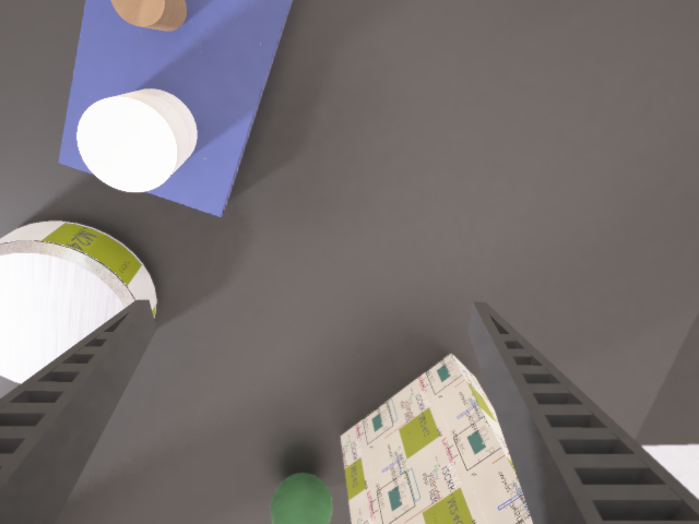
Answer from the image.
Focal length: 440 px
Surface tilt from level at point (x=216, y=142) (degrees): 0
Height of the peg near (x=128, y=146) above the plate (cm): 3.8
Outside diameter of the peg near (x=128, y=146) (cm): 3.3
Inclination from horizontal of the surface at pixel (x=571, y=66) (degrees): 0
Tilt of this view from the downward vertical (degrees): 26
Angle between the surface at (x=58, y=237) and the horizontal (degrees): 90
